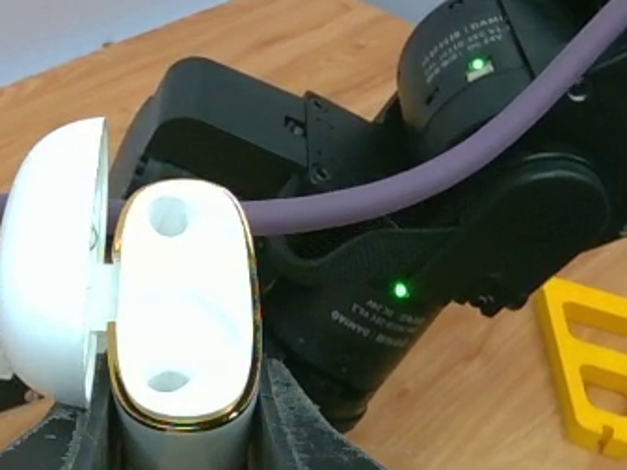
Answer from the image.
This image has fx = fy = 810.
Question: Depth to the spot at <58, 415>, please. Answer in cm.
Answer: ~10.7 cm

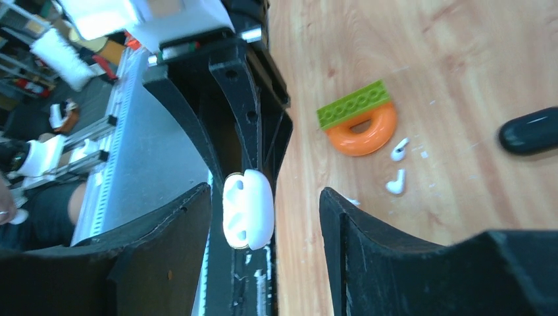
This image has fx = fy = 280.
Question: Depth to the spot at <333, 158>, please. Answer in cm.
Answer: ~40.0 cm

